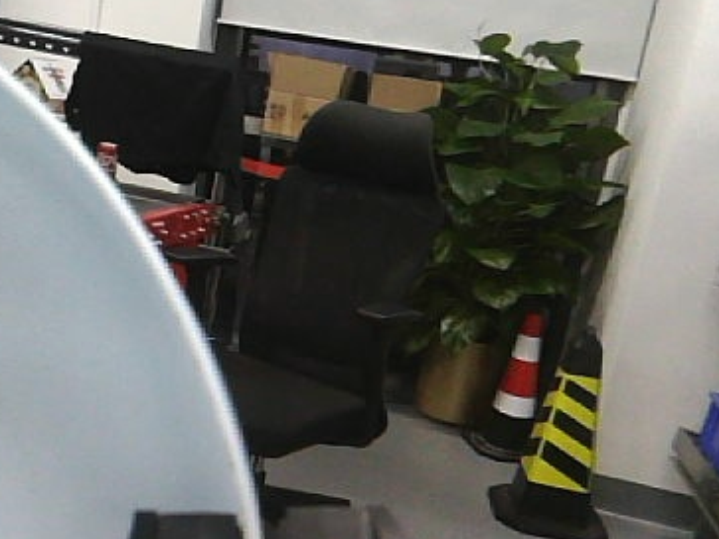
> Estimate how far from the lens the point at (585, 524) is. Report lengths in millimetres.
2804 millimetres
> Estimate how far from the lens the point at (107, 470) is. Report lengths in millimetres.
141 millimetres
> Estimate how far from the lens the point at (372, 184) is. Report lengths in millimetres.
2416 millimetres
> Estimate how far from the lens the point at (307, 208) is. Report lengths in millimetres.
2451 millimetres
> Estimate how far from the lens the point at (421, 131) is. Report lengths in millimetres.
2368 millimetres
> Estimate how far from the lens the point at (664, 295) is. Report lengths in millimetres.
2925 millimetres
